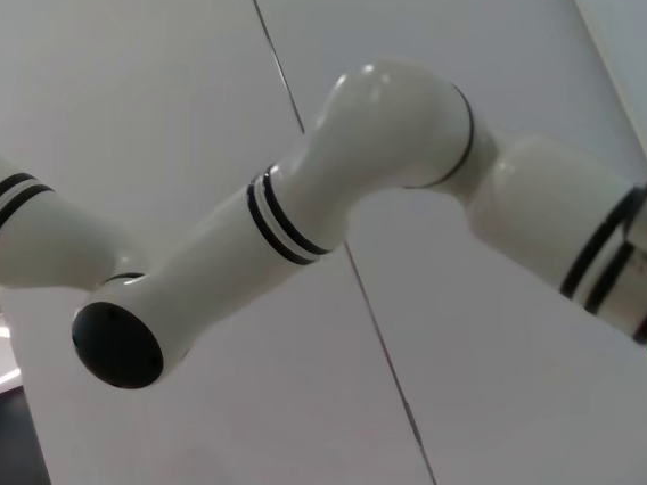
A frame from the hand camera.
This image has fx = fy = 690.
Is point (592, 60) more distant from the camera than 14 inches? True or false?
=> True
Tell me the distance from the viewpoint to point (399, 50). (Unit: inches) Leave out the unit.
=> 34.6
What's the z-distance of point (565, 0) from the camera? (Unit: inches) Leave out the unit.
=> 34.4
distance from camera to point (281, 11)? (Unit: inches) Leave out the unit.
=> 35.0
For the log: distance between point (565, 0) and point (399, 50)? (Unit: inches) Leave out the unit.
=> 8.6
Point (281, 11) from point (635, 21), distance? (Unit: inches) Leave out the unit.
=> 16.7
